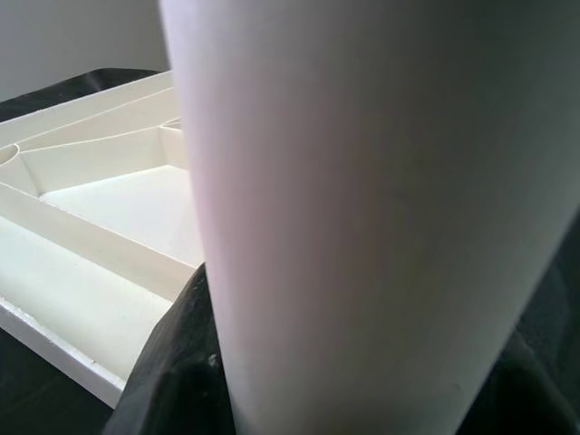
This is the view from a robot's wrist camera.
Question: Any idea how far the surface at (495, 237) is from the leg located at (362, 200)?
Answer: 21 mm

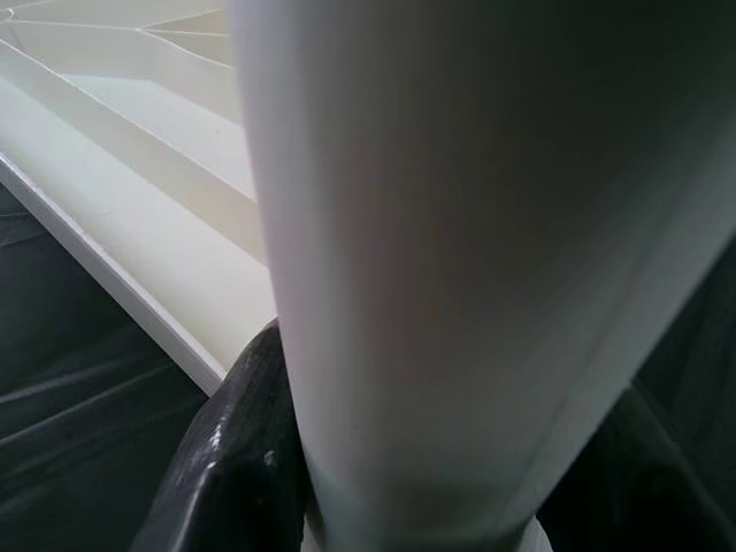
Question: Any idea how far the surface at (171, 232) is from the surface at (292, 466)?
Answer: 126 mm

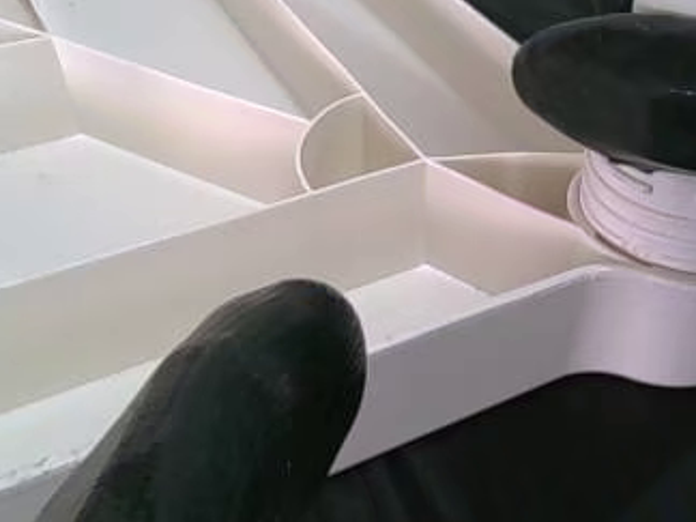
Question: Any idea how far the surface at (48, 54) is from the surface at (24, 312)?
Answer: 64 mm

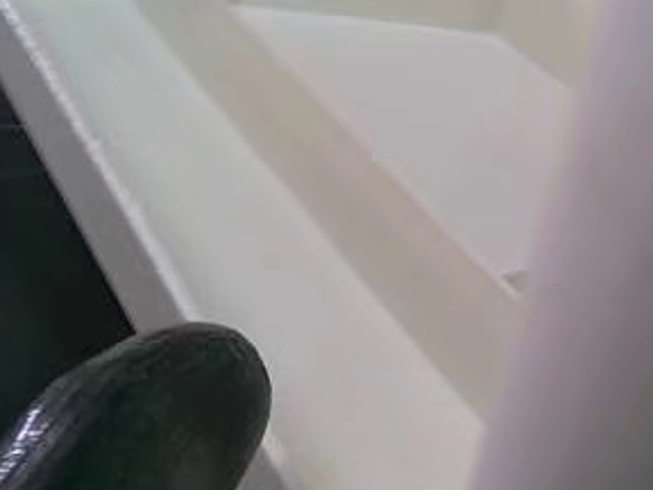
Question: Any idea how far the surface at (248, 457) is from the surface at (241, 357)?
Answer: 11 mm

